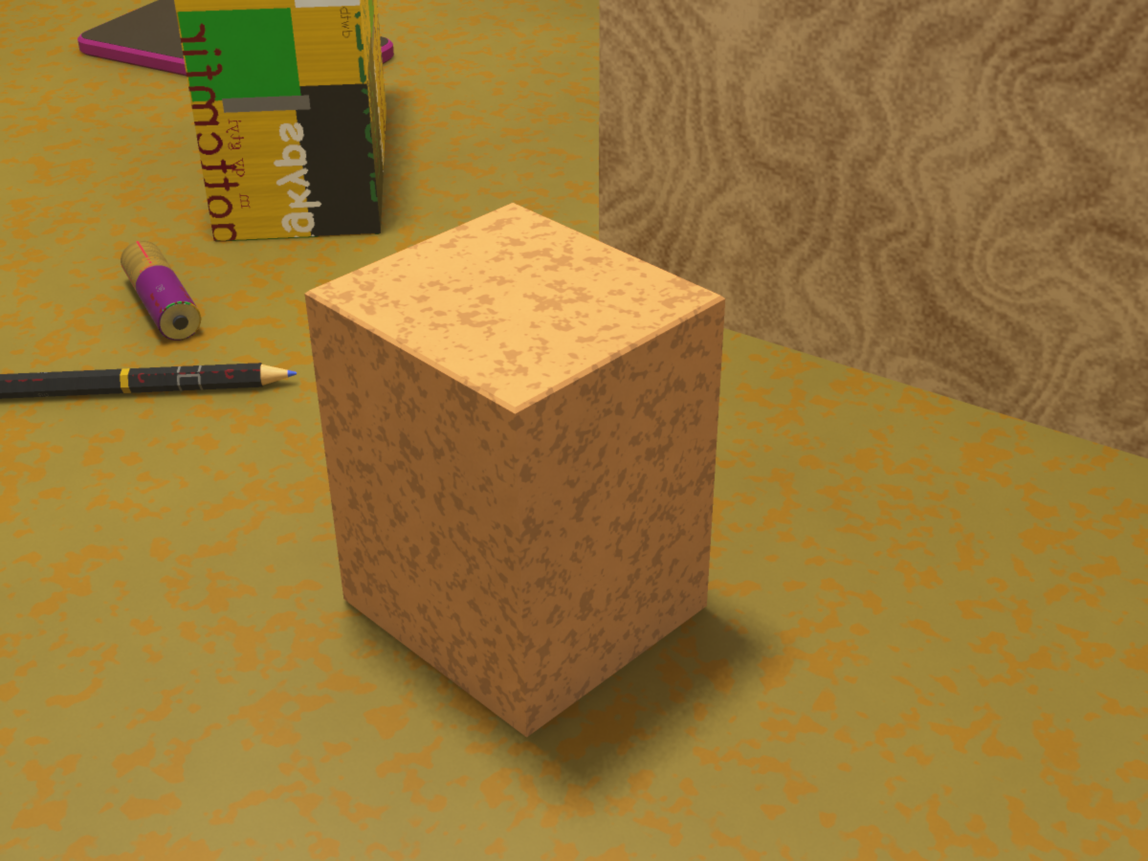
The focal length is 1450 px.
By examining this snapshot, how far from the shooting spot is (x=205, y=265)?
0.520 metres

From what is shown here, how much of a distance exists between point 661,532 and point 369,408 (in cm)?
7.3

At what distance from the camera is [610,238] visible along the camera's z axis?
1.608 ft

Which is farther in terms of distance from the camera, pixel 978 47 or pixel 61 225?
pixel 61 225

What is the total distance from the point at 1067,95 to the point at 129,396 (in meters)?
0.288

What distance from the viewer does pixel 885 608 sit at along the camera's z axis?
36.7cm

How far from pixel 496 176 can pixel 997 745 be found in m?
0.332

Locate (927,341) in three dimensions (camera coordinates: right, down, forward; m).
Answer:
(0.108, -0.027, 0.441)

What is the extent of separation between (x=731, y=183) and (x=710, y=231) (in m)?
0.019

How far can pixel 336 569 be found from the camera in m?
0.381

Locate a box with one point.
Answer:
(519, 453)

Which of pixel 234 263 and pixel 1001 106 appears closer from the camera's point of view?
pixel 1001 106

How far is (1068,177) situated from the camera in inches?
15.41

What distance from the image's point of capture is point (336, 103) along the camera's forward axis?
0.509m

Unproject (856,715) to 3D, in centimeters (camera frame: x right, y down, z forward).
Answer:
(6.6, 6.6, 33.6)

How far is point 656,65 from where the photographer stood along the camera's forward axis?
446mm

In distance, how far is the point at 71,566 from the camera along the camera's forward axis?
382mm

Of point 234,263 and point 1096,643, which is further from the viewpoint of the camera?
point 234,263
